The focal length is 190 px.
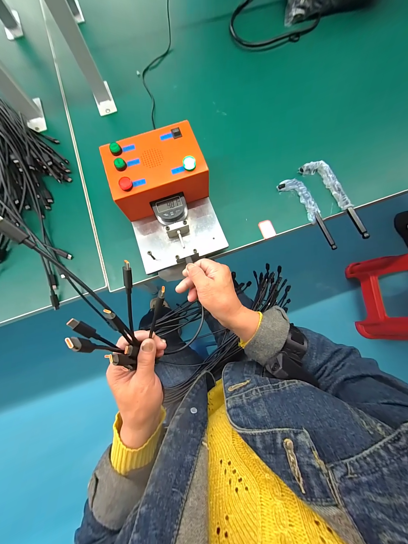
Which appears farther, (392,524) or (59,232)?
(59,232)

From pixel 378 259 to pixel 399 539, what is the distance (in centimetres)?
115.9

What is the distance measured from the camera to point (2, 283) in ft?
1.188

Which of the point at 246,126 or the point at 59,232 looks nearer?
the point at 59,232

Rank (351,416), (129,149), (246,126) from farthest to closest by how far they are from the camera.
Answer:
(246,126), (129,149), (351,416)

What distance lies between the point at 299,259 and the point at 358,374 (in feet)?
4.407

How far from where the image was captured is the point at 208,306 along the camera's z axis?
0.275 m

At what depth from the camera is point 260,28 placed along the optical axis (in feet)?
1.640

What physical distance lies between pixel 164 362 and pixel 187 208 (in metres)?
0.393

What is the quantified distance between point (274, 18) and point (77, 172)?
25.21 inches

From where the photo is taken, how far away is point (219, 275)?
11.01 inches

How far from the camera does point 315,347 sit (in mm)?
280

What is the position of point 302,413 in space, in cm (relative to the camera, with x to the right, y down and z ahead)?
(9.5, 13.5, 18.3)

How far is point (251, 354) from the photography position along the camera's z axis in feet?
0.967

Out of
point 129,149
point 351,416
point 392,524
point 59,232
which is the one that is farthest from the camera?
point 59,232

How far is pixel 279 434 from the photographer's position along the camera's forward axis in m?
0.161

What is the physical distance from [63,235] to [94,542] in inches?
17.02

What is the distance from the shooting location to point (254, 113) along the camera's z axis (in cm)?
54.9

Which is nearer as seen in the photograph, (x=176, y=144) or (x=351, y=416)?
(x=351, y=416)

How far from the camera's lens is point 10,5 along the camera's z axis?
0.517 m

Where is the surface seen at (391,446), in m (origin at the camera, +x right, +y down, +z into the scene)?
(0.134, 0.125, 0.137)

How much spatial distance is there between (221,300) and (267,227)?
182 mm

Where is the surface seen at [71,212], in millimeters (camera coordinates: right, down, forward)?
(-265, -119, 381)
